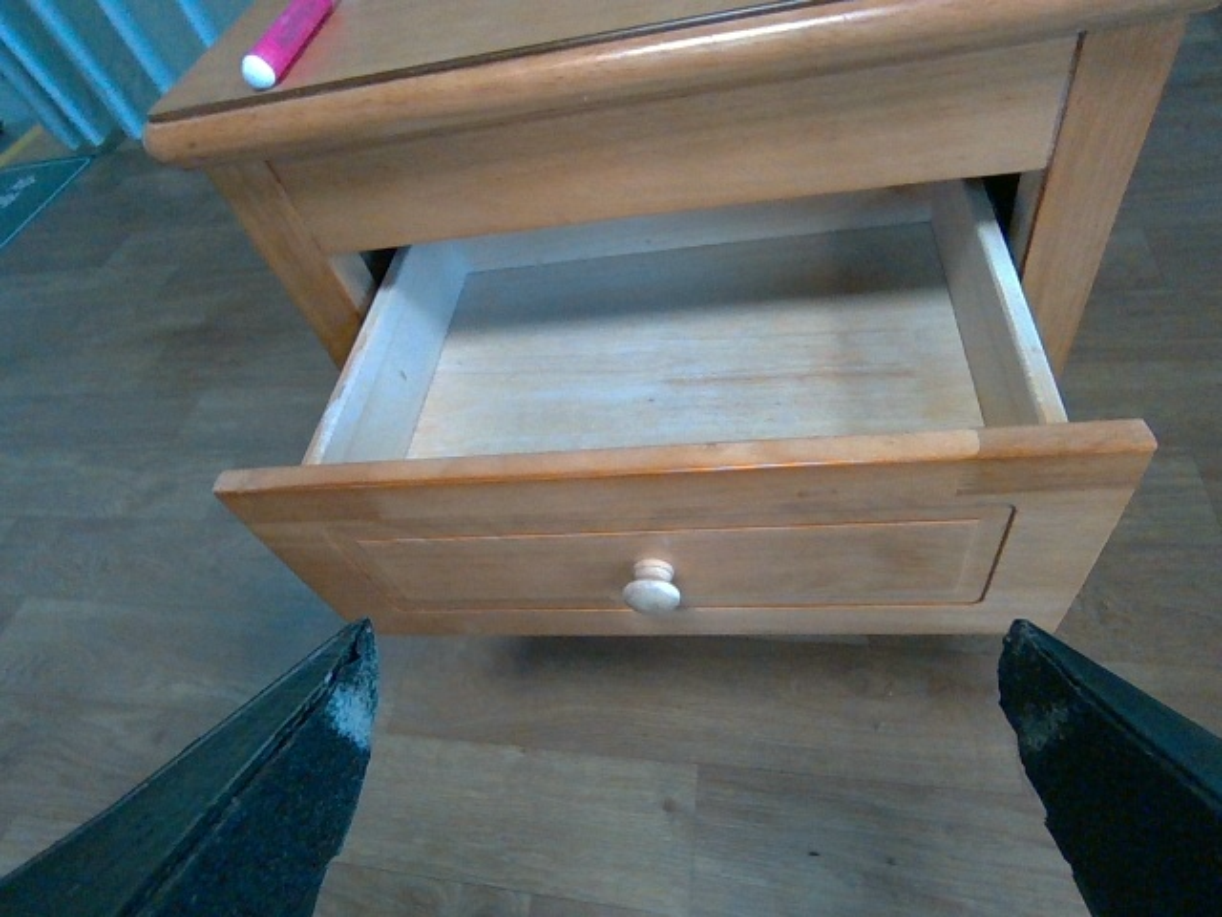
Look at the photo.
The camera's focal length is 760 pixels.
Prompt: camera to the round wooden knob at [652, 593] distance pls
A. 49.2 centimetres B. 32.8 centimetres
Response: B

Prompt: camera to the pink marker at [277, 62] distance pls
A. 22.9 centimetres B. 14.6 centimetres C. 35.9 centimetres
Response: C

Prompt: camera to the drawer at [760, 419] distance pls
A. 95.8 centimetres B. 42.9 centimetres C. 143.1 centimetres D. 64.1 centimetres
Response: B

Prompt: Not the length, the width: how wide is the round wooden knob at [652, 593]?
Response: 2.2 centimetres

